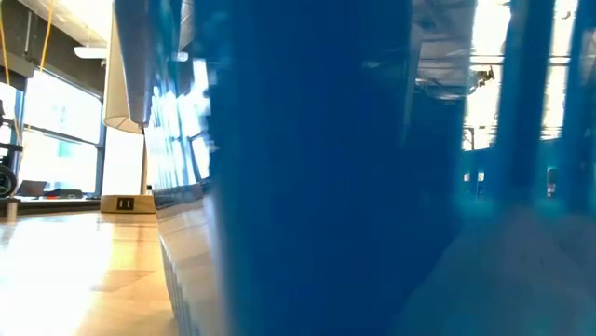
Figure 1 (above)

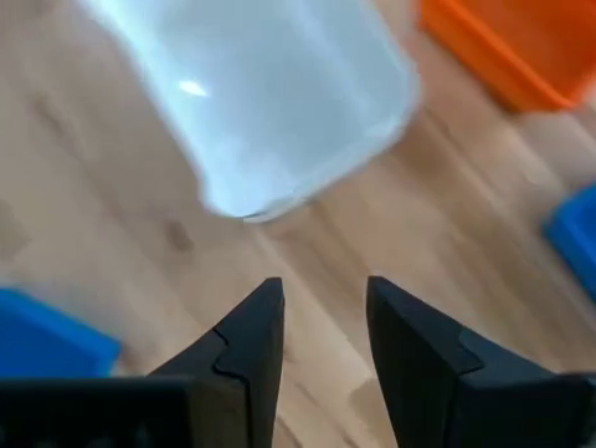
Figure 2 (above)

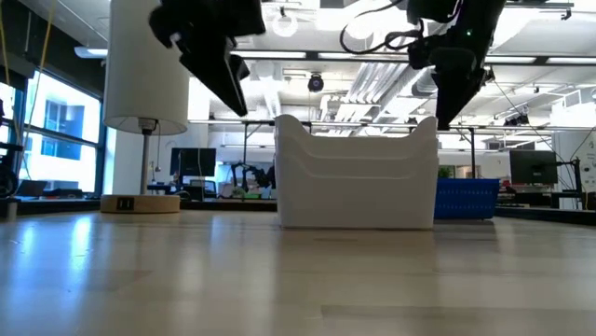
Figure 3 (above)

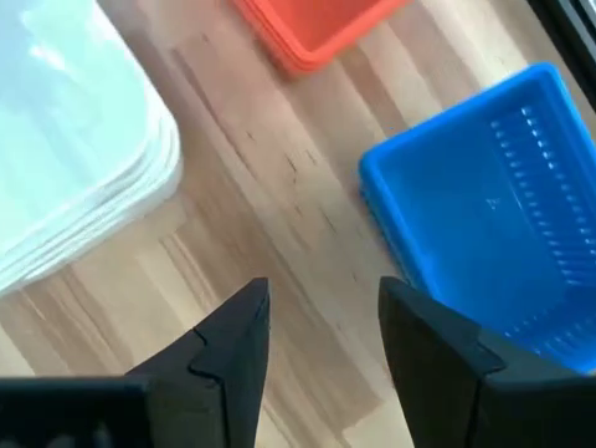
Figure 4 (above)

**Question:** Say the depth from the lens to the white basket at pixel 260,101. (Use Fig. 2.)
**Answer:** 36 centimeters from the camera.

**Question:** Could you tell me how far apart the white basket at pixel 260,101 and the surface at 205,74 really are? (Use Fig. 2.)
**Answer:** About 6 centimeters apart.

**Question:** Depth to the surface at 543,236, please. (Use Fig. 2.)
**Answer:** Estimated at 34 centimeters.

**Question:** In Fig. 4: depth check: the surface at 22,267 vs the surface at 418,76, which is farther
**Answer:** The surface at 418,76.

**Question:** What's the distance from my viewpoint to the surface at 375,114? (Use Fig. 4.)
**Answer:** 27 centimeters from the camera.

